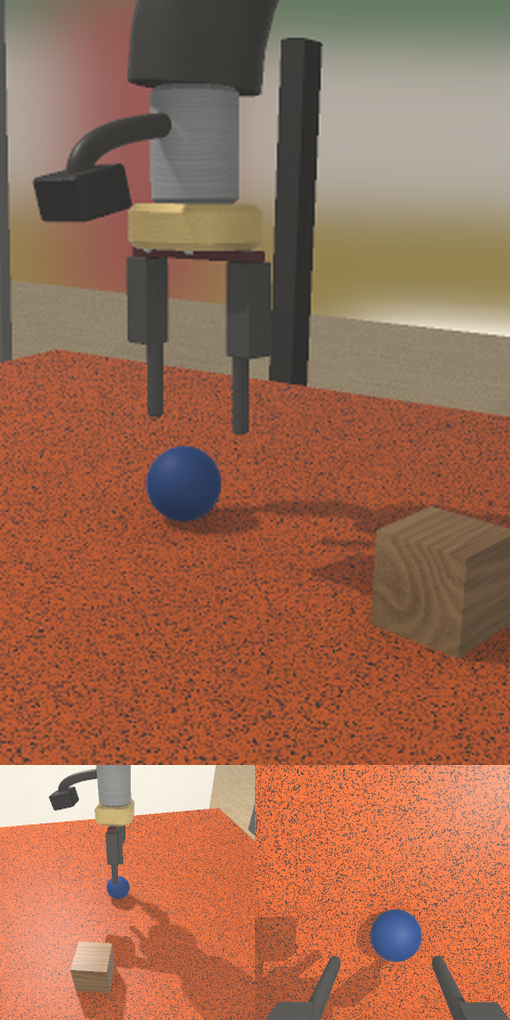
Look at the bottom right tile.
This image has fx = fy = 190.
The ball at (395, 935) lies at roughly 15.1 cm from the camera.
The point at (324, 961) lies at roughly 21.1 cm from the camera.
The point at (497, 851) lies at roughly 17.5 cm from the camera.
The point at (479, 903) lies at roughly 18.6 cm from the camera.
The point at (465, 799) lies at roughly 16.8 cm from the camera.
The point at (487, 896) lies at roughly 18.4 cm from the camera.
